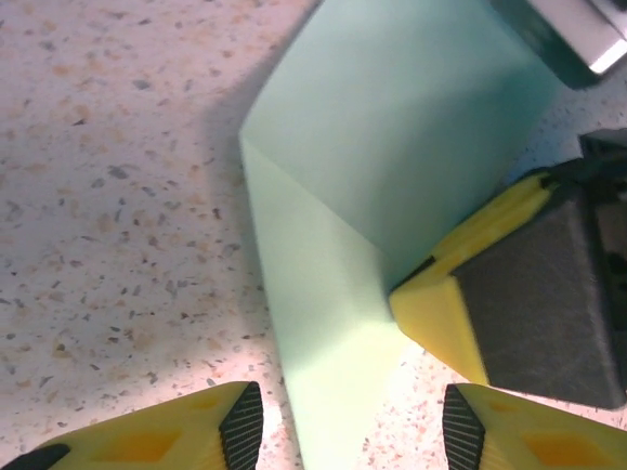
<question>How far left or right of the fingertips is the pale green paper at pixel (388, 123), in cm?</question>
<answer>1.2 cm right</answer>
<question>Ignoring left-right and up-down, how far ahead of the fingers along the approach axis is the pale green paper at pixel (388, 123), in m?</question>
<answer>0.089 m</answer>
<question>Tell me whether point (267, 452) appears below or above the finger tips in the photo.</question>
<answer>below</answer>
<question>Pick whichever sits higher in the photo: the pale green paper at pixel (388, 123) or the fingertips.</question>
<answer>the pale green paper at pixel (388, 123)</answer>
